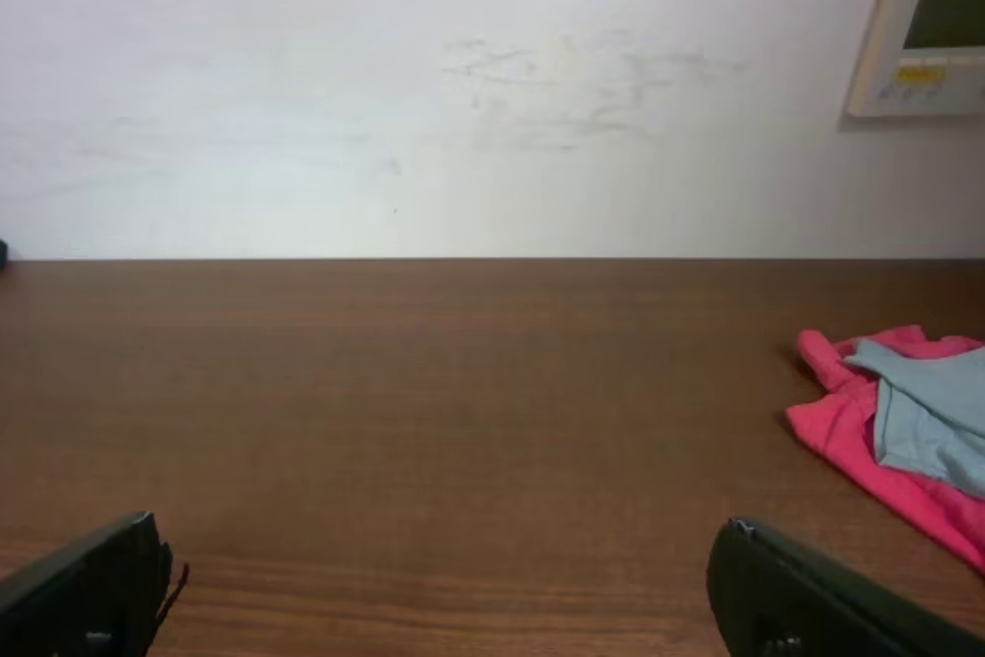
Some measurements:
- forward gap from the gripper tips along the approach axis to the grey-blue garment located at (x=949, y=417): 9.0 in
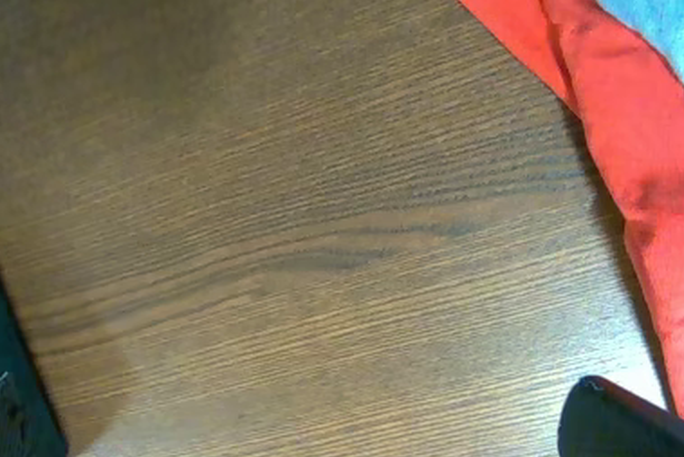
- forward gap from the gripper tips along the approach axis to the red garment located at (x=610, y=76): 5.9 in
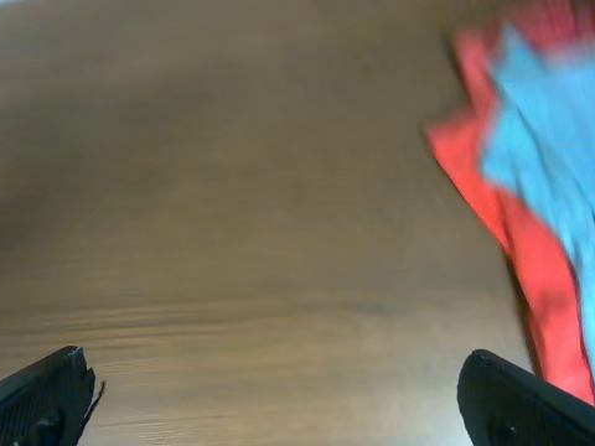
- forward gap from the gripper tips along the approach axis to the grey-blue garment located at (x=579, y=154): 10.2 in
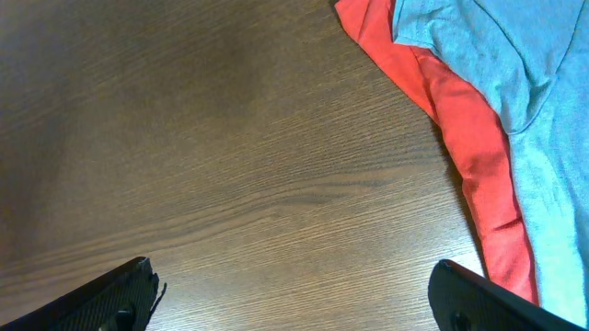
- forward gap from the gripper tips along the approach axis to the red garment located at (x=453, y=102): 6.0 in
